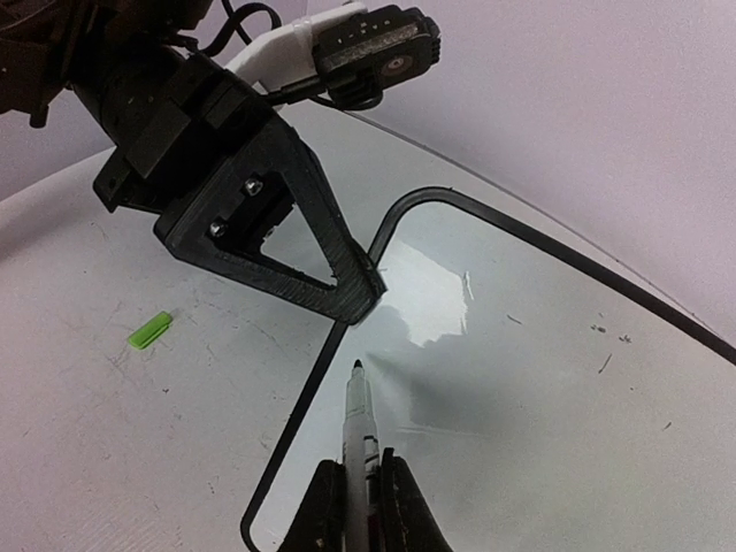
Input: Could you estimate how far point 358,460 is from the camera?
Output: About 9.1 cm.
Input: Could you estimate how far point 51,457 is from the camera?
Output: About 21.0 cm.
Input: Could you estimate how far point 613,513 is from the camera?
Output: About 11.7 cm.
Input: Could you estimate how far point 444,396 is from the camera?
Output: About 14.1 cm.
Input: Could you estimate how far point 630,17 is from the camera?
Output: About 32.8 cm.
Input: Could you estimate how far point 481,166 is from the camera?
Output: About 58.9 cm.
